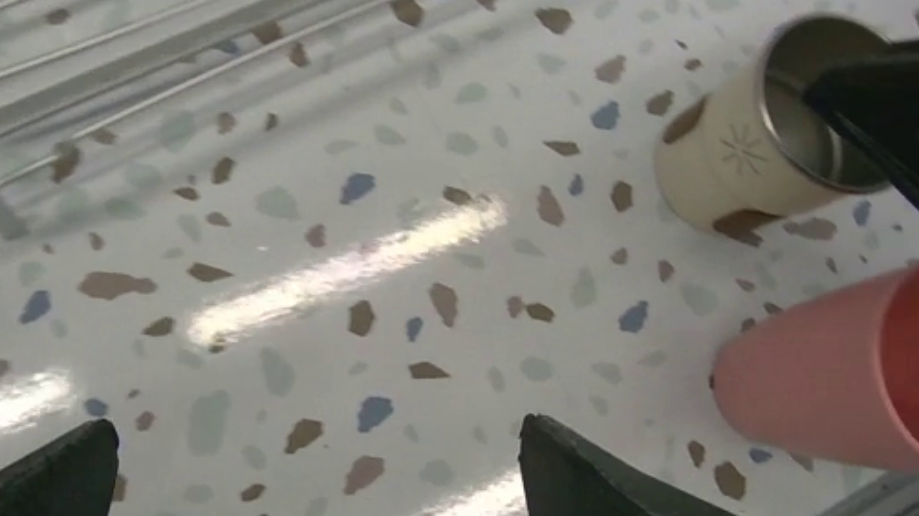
The vertical direction in the picture that takes the coral-pink cup at (x=830, y=379) to the beige cup at (x=747, y=158) is up.
To align with the gripper, the beige cup at (x=747, y=158) must be shifted in the image frame to the left.
To come in line with the gripper, the coral-pink cup at (x=830, y=379) has to travel across the image to the left.
